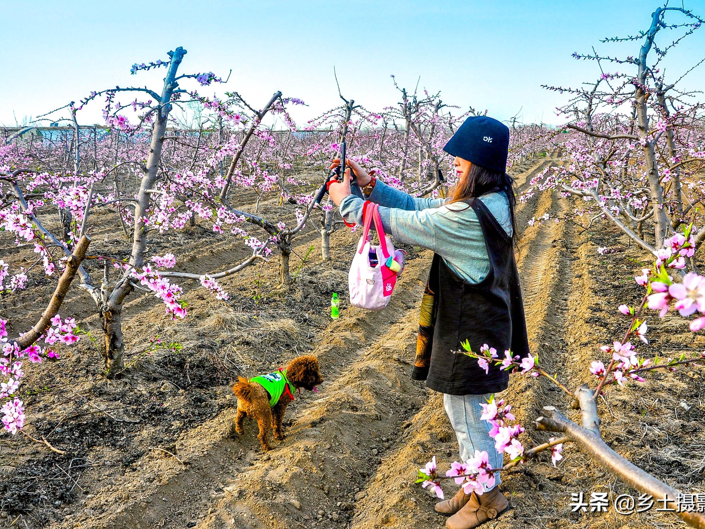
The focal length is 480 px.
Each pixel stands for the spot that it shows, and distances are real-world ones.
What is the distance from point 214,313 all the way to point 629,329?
4.91 m

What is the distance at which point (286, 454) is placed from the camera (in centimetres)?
339

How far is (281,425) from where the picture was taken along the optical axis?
3.61 meters

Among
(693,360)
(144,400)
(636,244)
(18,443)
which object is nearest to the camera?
(693,360)

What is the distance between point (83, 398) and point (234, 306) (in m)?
2.50

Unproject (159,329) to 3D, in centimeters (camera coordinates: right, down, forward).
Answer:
(-219, 74, 544)

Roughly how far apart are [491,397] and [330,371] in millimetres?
2884

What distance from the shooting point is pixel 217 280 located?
23.8ft

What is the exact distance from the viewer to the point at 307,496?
10.0 ft

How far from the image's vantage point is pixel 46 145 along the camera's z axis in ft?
70.0

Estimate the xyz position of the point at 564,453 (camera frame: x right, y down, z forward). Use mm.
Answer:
(1519, 1351, 3429)

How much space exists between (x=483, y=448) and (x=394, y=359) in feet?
8.17

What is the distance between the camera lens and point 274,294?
6.73 meters

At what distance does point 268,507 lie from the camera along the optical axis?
9.42 ft

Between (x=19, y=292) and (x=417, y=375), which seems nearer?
(x=417, y=375)

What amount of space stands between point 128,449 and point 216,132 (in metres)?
16.1

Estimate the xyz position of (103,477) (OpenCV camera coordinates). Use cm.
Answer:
(-161, 138, 312)

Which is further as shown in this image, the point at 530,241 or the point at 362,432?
the point at 530,241

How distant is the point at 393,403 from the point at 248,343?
5.68ft

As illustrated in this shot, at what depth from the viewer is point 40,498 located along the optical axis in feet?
9.42

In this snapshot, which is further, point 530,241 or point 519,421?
point 530,241

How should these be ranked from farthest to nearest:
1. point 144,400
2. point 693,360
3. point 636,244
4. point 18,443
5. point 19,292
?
point 636,244, point 19,292, point 144,400, point 18,443, point 693,360

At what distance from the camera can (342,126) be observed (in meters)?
7.73
